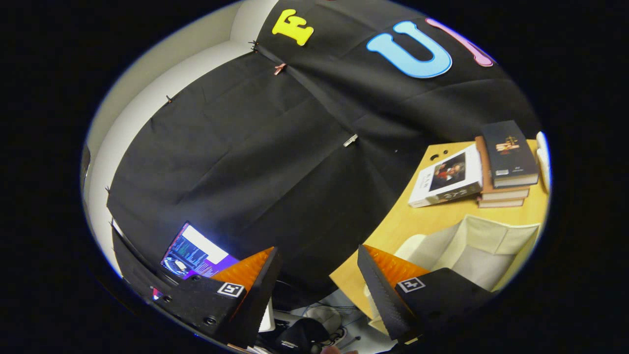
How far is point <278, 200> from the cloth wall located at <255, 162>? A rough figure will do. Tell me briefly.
About 10 in apart.

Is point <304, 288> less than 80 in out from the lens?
Yes

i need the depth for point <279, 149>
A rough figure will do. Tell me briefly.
Depth: 32 in.

